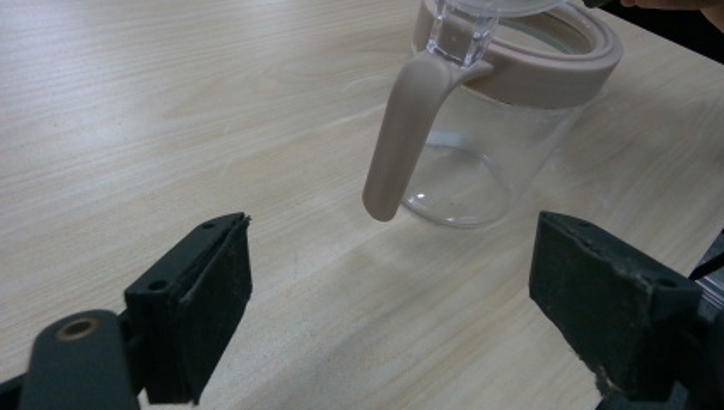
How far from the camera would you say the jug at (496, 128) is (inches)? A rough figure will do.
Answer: That's 6in.
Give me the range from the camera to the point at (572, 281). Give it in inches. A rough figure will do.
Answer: The depth is 3in.
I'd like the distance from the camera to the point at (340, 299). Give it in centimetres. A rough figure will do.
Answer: Estimated at 16cm.
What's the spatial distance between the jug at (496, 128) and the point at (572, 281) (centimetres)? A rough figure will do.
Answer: Roughly 8cm in a straight line.
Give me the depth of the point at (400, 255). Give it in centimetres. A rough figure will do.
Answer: 18cm, roughly.
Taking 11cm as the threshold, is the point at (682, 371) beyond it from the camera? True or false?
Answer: false
